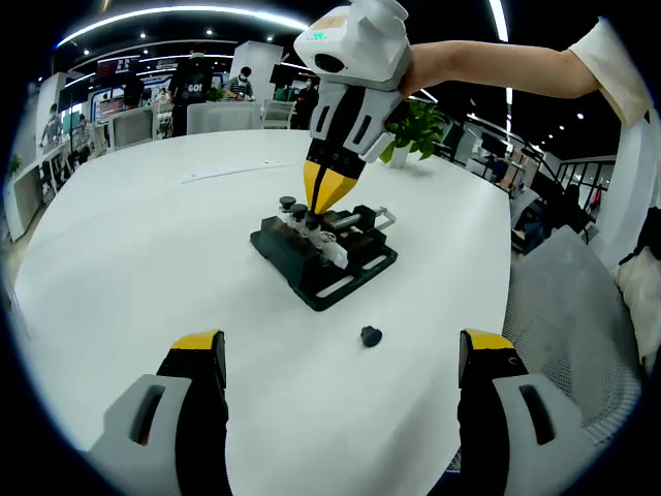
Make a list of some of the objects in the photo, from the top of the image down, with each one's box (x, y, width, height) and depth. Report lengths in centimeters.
- computer monitor: [270, 64, 24, 23], 300.6 cm
- green potted plant: [207, 87, 16, 15], 198.2 cm
- green potted plant: [380, 100, 65, 67], 65.7 cm
- gray mesh chair: [262, 100, 32, 29], 274.4 cm
- gray mesh chair: [187, 101, 74, 34], 91.4 cm
- computer monitor: [481, 133, 26, 24], 364.1 cm
- small black knob: [280, 196, 15, 16], 23.1 cm
- small black knob: [290, 204, 18, 17], 21.9 cm
- small black knob: [306, 211, 14, 19], 21.0 cm
- small black knob: [360, 326, 22, 21], 17.2 cm

